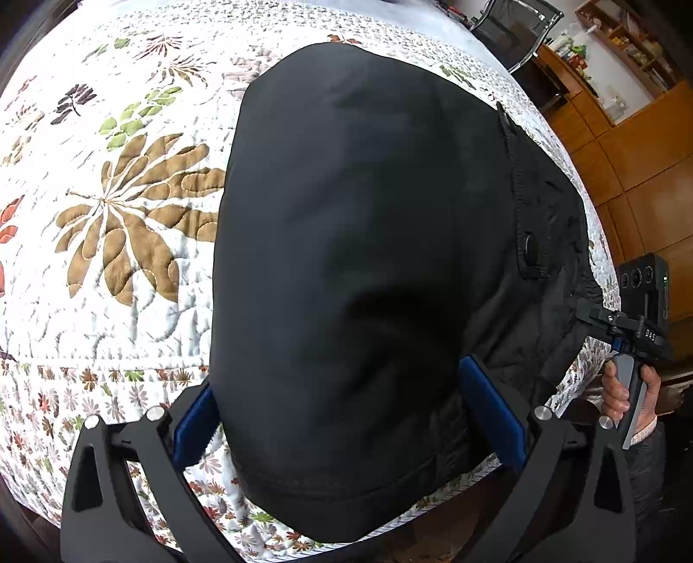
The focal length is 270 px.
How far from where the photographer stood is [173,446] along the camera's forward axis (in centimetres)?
7.7

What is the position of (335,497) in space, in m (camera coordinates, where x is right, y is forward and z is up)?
(-0.005, 0.094, -0.095)

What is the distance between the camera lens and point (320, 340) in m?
0.098

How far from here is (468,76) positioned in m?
0.396

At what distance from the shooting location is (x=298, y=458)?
95 mm

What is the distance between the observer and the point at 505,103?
41.6cm

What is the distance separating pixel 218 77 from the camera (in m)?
0.208

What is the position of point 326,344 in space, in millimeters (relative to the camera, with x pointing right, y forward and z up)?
(-7, 98, -21)

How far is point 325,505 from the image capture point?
0.094 meters

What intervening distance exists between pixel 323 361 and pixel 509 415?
0.089 metres

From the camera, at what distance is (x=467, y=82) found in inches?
14.89

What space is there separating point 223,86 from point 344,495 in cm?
36.4
